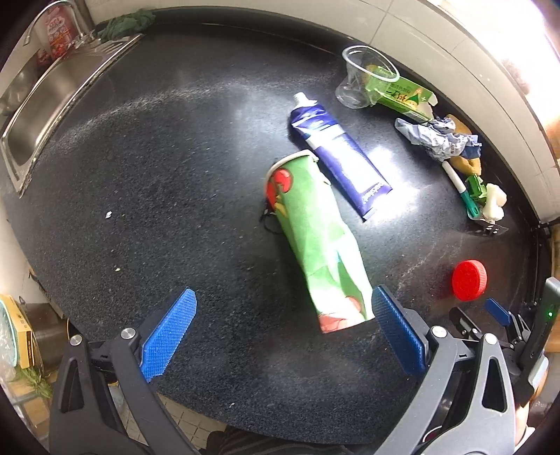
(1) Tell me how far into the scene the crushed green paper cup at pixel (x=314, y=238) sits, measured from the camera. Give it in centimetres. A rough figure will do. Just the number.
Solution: 14
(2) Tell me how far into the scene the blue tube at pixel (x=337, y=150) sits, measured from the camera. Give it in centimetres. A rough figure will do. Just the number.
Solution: 20
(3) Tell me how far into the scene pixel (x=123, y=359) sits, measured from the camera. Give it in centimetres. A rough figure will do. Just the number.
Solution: 5
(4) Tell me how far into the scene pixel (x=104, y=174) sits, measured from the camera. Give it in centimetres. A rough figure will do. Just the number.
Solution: 18
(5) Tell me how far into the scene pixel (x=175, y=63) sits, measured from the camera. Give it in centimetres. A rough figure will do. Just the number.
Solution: 22
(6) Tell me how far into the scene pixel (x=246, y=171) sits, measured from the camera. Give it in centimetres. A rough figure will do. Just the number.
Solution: 20
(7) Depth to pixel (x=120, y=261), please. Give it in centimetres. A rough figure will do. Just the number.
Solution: 17
